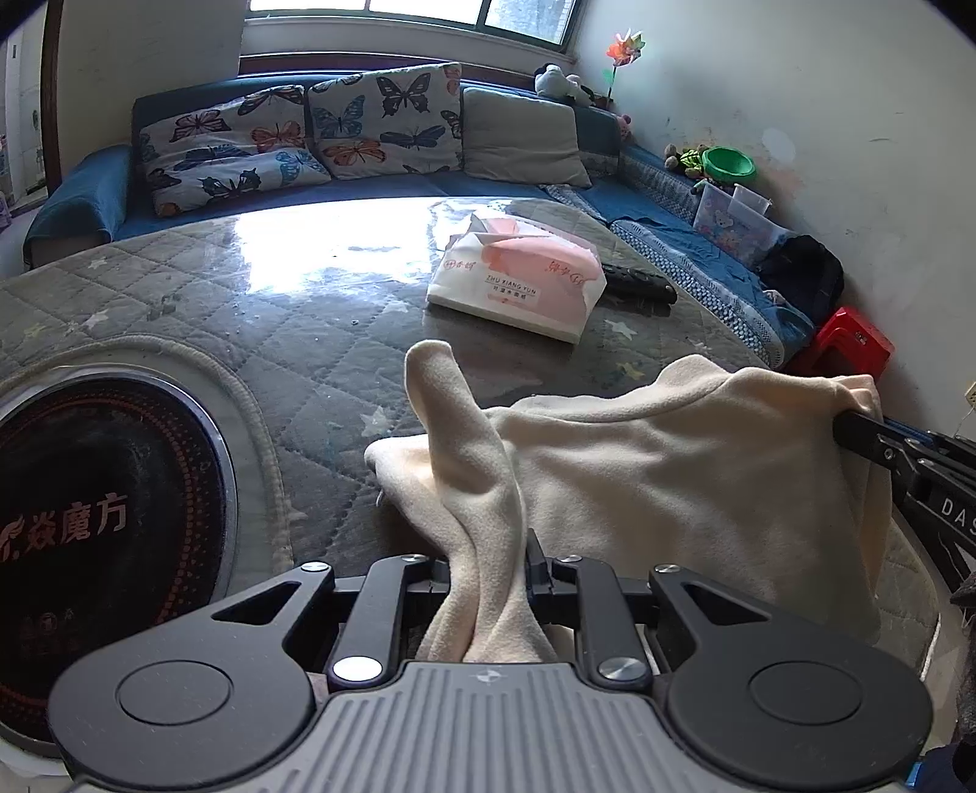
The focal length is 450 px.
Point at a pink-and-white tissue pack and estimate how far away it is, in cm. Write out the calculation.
Location: (519, 280)
Endpoints: (444, 253), (599, 297)
Apparent span = sqrt((599 - 444)**2 + (297 - 253)**2) = 161 px
Physical span ~ 11.6 cm
Depth = focal length * physical span / apparent span = 450 * 11.6 / 161 = 32.4 cm
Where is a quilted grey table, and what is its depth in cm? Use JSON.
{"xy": [293, 317], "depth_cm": 29.2}
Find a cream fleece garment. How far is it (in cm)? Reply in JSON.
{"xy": [659, 464], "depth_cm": 18.9}
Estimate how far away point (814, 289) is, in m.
1.43
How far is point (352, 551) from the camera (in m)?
0.19
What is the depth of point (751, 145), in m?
1.57
